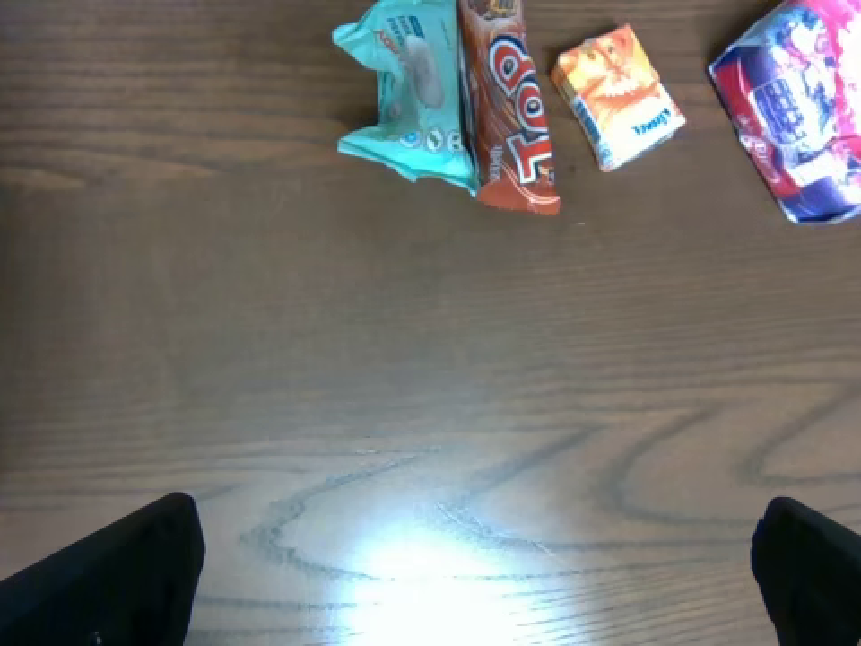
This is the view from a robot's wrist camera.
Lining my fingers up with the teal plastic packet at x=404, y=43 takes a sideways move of 0.04 m to the left.
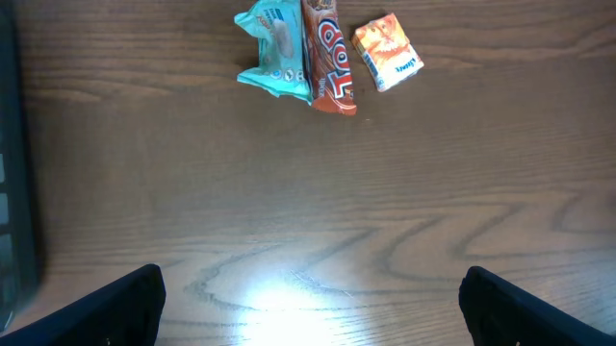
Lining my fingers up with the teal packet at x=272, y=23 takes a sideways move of 0.04 m to the left.
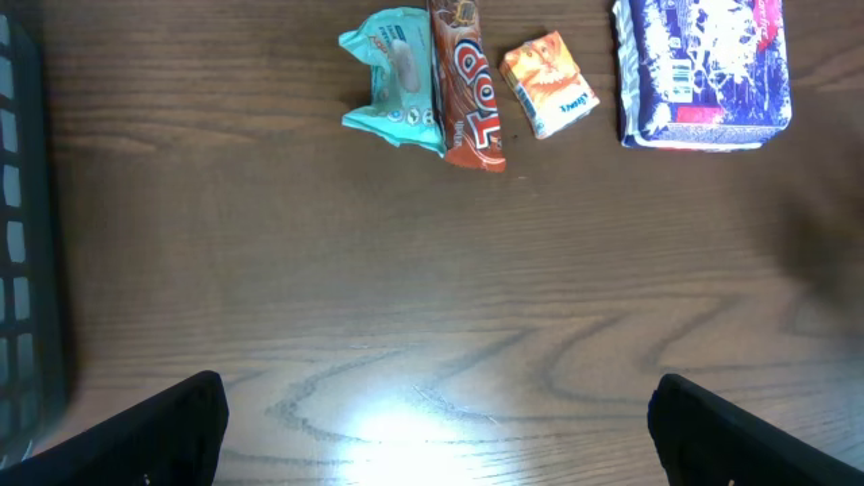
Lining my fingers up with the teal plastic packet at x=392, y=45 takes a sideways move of 0.03 m to the left.
